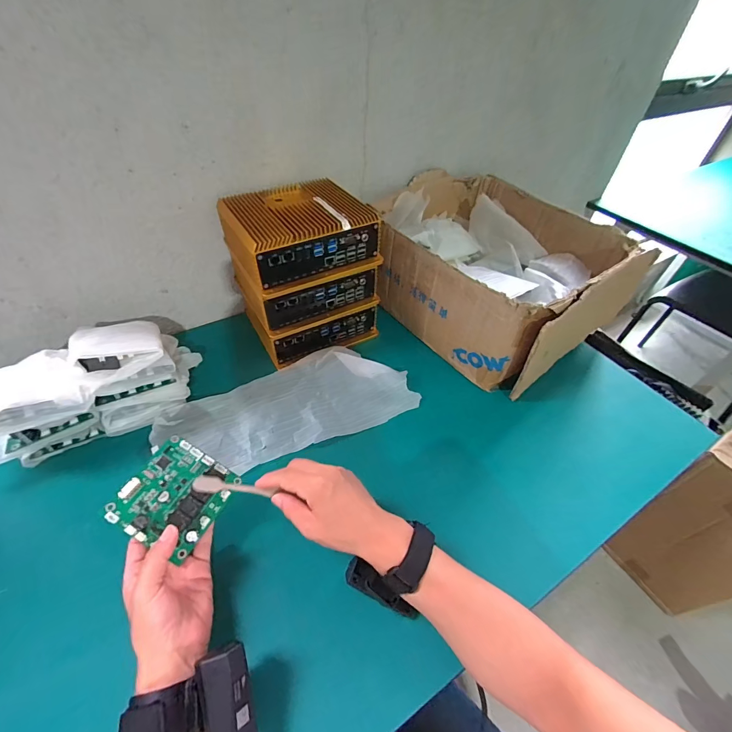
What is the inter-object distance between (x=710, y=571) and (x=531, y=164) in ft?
3.452

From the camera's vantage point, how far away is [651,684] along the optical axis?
0.874 meters

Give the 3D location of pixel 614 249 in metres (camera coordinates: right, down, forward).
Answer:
(0.404, -0.190, 0.583)

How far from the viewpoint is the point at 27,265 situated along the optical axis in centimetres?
46.5

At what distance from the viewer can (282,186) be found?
0.554 meters

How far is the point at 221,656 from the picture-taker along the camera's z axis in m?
0.273

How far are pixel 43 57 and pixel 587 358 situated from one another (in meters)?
0.799

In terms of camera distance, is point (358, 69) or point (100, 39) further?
point (358, 69)

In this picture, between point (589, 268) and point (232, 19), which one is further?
point (589, 268)

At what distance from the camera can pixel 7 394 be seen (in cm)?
39.9

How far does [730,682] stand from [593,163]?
52.80 inches

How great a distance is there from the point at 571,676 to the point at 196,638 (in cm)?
30.7

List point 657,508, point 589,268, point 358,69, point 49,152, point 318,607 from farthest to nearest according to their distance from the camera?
point 657,508, point 589,268, point 358,69, point 49,152, point 318,607

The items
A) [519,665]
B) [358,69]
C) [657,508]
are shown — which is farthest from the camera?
[657,508]

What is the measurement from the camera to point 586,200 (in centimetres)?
105.5

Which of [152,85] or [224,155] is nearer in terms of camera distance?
[152,85]

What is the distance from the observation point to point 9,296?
475 mm

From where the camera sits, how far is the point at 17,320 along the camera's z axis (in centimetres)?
49.5

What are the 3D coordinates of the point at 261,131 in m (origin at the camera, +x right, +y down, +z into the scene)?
(-0.147, -0.330, 0.504)

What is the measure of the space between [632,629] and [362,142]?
1329 millimetres

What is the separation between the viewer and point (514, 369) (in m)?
0.510

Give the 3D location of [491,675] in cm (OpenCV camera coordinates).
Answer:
(10.4, 25.6, 29.7)

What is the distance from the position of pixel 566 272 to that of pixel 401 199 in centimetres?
30.3
